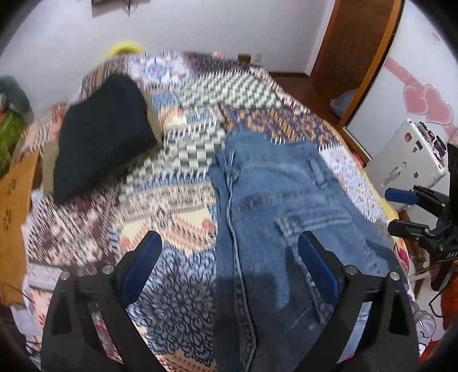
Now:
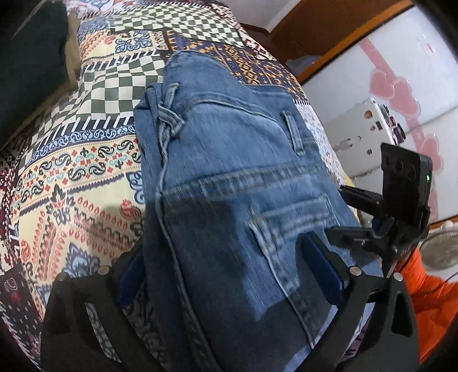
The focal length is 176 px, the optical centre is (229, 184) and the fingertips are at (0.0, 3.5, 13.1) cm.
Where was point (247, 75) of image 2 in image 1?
[286, 132]
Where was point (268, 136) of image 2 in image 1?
[288, 176]
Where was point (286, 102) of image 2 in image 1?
[310, 151]
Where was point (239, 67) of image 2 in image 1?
[279, 127]
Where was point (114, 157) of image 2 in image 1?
[198, 194]
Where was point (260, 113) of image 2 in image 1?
[284, 164]
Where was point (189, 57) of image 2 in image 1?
[239, 133]
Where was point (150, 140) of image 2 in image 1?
[221, 184]
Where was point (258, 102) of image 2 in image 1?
[285, 156]
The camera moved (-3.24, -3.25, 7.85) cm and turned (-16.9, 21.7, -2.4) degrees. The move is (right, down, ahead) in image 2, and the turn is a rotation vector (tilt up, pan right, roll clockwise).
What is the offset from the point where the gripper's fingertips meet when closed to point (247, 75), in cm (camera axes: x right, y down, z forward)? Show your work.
In image 1: (286, 132)
Lens distortion: too large to triangulate
Depth ≈ 24.8 cm
Right of the camera ≈ 2.8 cm
Down from the camera ≈ -17.7 cm
From the fingertips = (right, down, depth) - fingertips = (2.8, -17.7, 24.8) - (0.0, 3.5, 13.1) = (2.8, -21.2, 11.7) cm
Between the fingers? no
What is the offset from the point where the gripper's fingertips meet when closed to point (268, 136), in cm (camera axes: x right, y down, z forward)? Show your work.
In image 1: (288, 176)
Lens distortion: small
With the camera's turn undone = (288, 176) rotated by (16.9, -21.7, 2.4) degrees = (222, 124)
Parallax in x = 222 - 268 = -46 px
Pixels from centre = 222 - 229 = -7 px
Depth = (focal length * move right - pixels from centre * move ahead) / parallax = (176 * (-3.24) - (-7) * 7.85) / (-46) = (-570.24 - (-54.95)) / (-46) = -515.29 / (-46) = 11.2 cm
Right of the camera = (x - centre x) * depth / focal length = (268 - 229) * 11.2 / 176 = 2.5 cm
Down from the camera = (y - centre y) * depth / focal length = (136 - 184) * 11.2 / 176 = -3.1 cm
From the fingertips = (right, down, depth) - fingertips = (2.5, -3.1, 11.2) - (0.0, 3.5, 13.1) = (2.5, -6.6, -1.9) cm
Between the fingers? no
